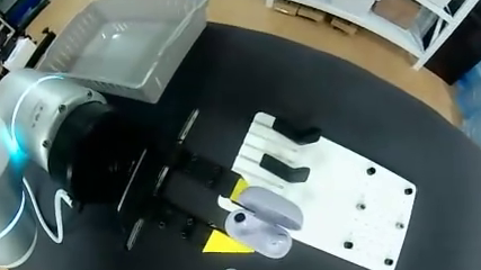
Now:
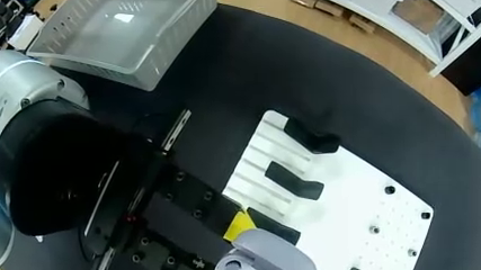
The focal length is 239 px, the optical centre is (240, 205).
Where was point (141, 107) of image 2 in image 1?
[147, 117]
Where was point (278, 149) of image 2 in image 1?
[269, 144]
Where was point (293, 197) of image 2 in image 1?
[285, 183]
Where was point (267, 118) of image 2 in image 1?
[258, 119]
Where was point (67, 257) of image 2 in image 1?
[84, 255]
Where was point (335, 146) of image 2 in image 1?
[316, 137]
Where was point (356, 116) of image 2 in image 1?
[335, 111]
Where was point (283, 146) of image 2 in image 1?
[273, 142]
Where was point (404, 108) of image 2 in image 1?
[379, 100]
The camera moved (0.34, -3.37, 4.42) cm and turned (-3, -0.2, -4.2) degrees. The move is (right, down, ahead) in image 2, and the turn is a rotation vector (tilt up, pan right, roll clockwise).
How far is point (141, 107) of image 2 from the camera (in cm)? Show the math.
In image 1: (147, 117)
Lens distortion: too large to triangulate
Depth by eye: about 30.9 cm
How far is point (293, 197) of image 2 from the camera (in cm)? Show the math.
In image 1: (285, 183)
Lens distortion: small
With the camera's turn undone = (285, 183) rotated by (3, 0.2, 4.2) degrees = (288, 174)
Shift in y = 174 - 197 = -23 px
Pixels from centre = 174 - 205 = -31 px
Depth = (focal length * move down - pixels from centre * move ahead) / shift = (239 * (-3.37) - (-31) * 4.42) / (-23) = (-805.43 - (-137.02)) / (-23) = -668.41 / (-23) = 29.1 cm
